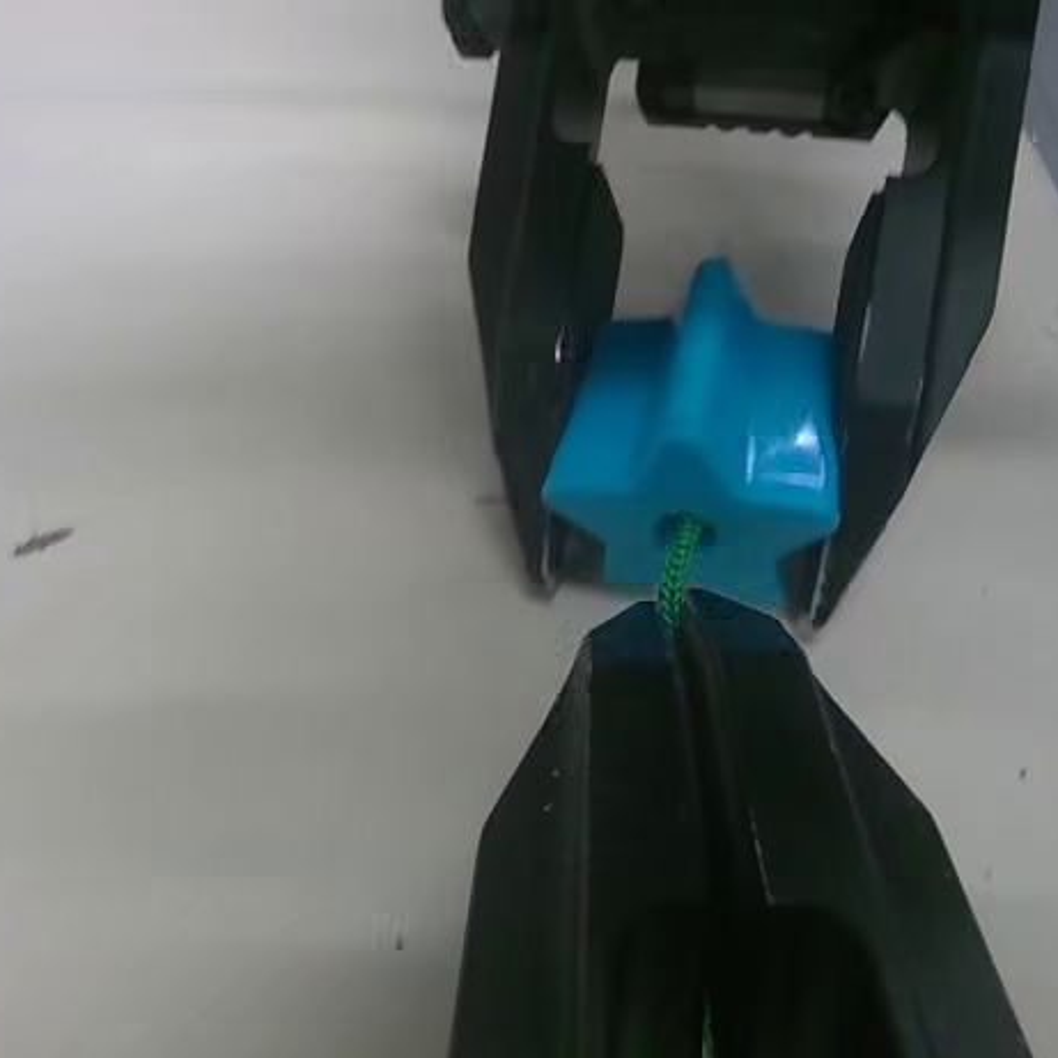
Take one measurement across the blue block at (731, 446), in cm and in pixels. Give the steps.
Actual size ≈ 3.2 cm
Opposite edges: (580, 390), (838, 486)
Apparent size = √((838 − 580)² + (486 − 390)²) = 275 px
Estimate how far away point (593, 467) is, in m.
0.103
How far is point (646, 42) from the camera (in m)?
0.123
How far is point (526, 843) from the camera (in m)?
0.065
